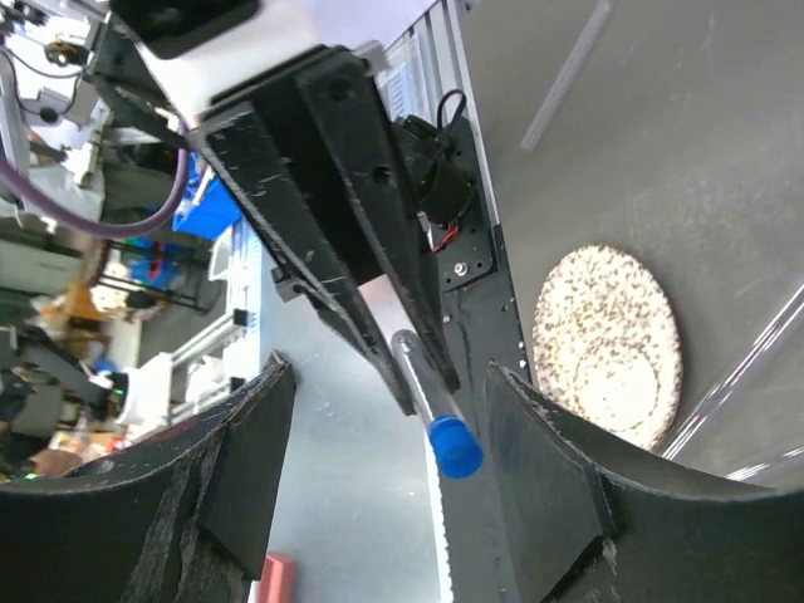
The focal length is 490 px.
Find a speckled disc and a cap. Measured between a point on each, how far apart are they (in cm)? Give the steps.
Speckled disc: at (607, 348), depth ≈ 37.9 cm
Cap: at (459, 452), depth ≈ 13.3 cm
Gap in the image plane ≈ 14.4 cm
Depth gap = 37.9 - 13.3 = 24.6 cm
Straight-line distance = √(gap in the image plane² + depth gap²) = √(14.4² + 24.6²) = 28.5 cm
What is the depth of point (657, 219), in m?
0.377
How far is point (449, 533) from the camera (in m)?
0.450
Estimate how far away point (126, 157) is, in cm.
292.4
